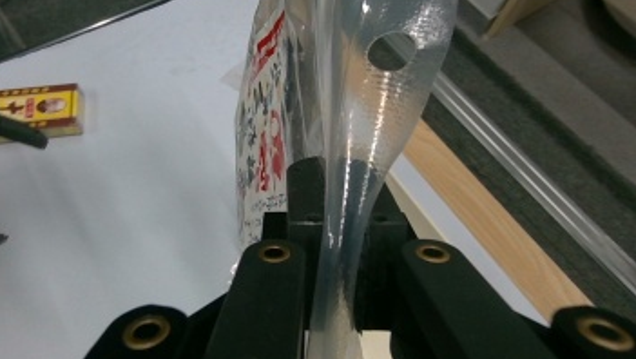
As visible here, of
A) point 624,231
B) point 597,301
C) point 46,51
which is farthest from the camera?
point 624,231

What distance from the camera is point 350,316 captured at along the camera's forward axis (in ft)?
0.254

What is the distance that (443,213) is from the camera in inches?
18.47

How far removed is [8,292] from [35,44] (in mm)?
1176

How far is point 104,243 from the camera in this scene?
1.315ft

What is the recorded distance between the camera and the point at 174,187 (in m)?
0.437

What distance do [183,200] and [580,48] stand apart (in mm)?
1612

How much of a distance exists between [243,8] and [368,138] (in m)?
0.555

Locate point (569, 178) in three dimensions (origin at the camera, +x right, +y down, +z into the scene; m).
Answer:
(0.761, -0.004, 1.234)

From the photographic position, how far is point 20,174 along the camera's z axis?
0.418m

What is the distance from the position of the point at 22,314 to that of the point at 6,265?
0.055 metres

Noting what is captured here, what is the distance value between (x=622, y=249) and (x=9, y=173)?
141.5 centimetres

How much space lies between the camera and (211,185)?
1.453 ft

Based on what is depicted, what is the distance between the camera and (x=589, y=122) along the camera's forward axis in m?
1.334

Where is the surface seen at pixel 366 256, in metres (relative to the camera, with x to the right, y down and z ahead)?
(0.009, 0.015, 0.079)

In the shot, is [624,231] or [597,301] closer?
[597,301]

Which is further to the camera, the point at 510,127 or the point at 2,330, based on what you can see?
the point at 510,127

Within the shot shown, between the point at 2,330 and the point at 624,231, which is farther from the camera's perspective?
the point at 624,231

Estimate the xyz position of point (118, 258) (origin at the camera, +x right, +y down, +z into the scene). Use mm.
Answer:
(-206, 81, 397)

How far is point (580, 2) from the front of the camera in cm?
158.9

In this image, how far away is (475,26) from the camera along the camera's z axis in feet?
4.794

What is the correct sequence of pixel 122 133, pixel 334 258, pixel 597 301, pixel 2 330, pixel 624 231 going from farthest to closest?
1. pixel 624 231
2. pixel 597 301
3. pixel 122 133
4. pixel 2 330
5. pixel 334 258

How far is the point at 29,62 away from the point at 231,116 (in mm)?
272
